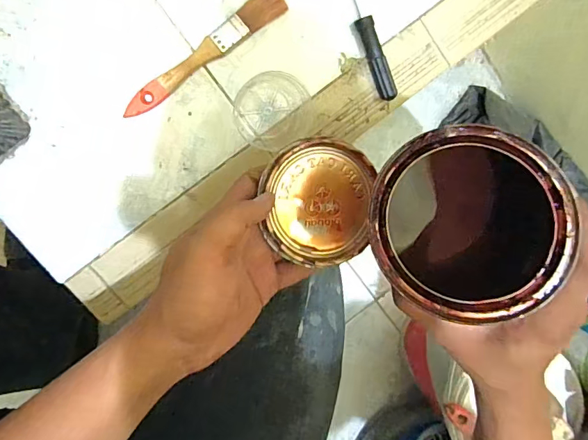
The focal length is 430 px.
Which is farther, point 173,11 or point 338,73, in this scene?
point 338,73

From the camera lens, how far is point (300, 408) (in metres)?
0.497

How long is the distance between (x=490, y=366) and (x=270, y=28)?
331 millimetres

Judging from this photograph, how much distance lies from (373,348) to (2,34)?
699 millimetres

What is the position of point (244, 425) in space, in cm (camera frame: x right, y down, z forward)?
(-5.0, 20.4, 47.9)

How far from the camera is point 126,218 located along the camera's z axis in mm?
420

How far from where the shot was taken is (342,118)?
423mm

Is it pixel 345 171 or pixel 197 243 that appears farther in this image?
pixel 345 171

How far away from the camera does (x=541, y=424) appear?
324 mm

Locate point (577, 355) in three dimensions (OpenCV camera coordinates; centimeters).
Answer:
(38.2, 17.7, 61.7)

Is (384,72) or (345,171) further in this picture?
(384,72)

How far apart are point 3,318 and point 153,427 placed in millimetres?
187

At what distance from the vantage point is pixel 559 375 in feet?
1.997

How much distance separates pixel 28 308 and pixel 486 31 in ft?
1.874

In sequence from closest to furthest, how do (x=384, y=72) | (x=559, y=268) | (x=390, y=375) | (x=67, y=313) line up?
(x=559, y=268) < (x=384, y=72) < (x=67, y=313) < (x=390, y=375)

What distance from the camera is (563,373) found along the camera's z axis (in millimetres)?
606

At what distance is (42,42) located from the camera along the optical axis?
367 millimetres

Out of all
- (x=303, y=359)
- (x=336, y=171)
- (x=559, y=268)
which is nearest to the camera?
(x=559, y=268)

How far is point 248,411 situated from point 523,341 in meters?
0.300

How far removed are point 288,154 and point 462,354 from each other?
0.187 m

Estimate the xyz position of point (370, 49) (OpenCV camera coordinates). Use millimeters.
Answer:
(74, -166, 400)

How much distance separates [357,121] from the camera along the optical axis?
1.397 ft

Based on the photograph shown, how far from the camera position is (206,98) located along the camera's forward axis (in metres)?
0.398
